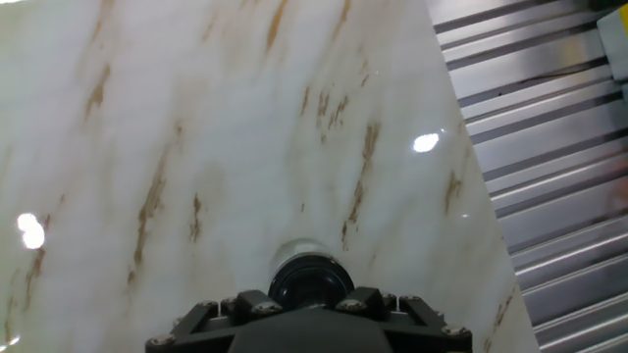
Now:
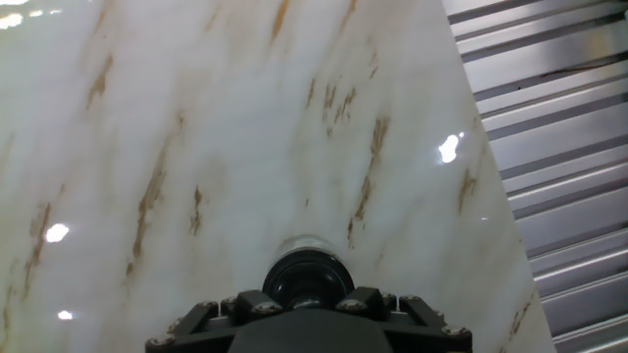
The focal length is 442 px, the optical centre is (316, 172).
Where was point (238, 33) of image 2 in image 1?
[233, 44]
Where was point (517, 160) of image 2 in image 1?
[499, 162]
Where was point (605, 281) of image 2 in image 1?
[580, 273]
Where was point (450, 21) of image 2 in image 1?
[436, 30]
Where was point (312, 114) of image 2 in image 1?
[306, 121]
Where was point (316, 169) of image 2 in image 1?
[311, 174]
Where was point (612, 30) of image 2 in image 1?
[585, 39]
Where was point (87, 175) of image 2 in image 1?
[86, 185]
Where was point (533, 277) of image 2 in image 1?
[514, 272]
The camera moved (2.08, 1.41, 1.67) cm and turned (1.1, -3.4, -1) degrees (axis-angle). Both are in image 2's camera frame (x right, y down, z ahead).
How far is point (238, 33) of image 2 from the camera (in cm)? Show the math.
In image 1: (233, 44)
Lens distortion: small
Without the rotation = (233, 44) rotated by (-1.1, 3.4, 1) degrees = (262, 53)
Disparity in x = 262 - 238 = 24 px
Pixels from centre = 262 - 316 = -54 px
Depth = (focal length * move right - pixels from centre * move ahead) / disparity = (442 * 2.08 - (-54) * 1.67) / 24 = (919.36 - (-90.18)) / 24 = 1009.54 / 24 = 42.1 cm
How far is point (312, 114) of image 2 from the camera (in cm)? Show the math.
In image 1: (306, 121)
Lens distortion: small
Without the rotation = (306, 121) rotated by (-1.1, 3.4, 1) degrees = (333, 130)
Disparity in x = 333 - 312 = 21 px
Pixels from centre = 333 - 316 = 17 px
Depth = (focal length * move right - pixels from centre * move ahead) / disparity = (442 * 2.08 - 17 * 1.67) / 21 = (919.36 - 28.39) / 21 = 890.97 / 21 = 42.4 cm
